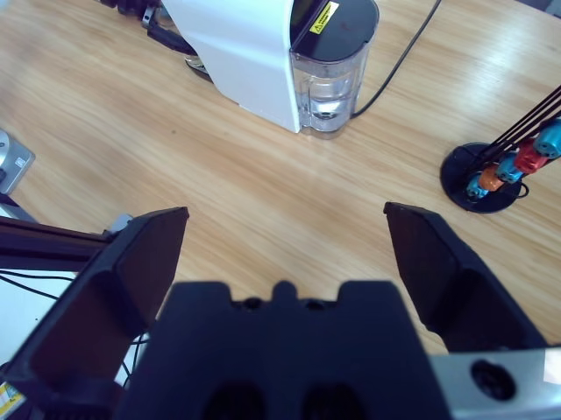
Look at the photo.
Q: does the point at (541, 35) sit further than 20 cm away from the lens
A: Yes.
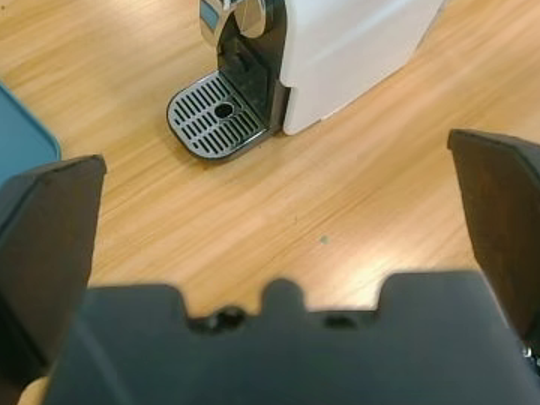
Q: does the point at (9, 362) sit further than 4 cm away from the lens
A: Yes.
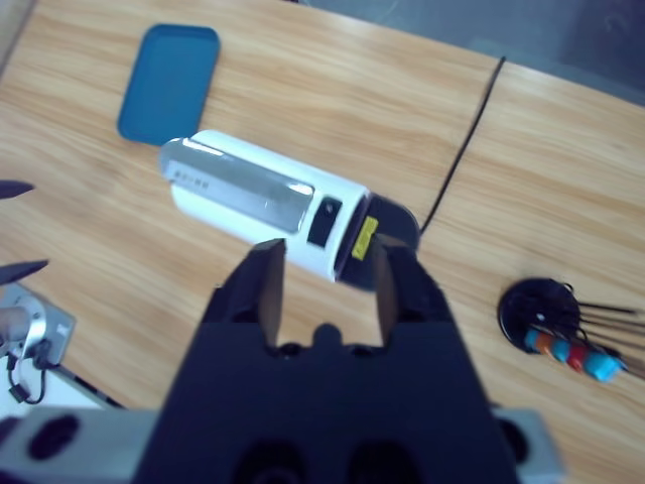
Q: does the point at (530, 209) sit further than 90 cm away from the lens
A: No.
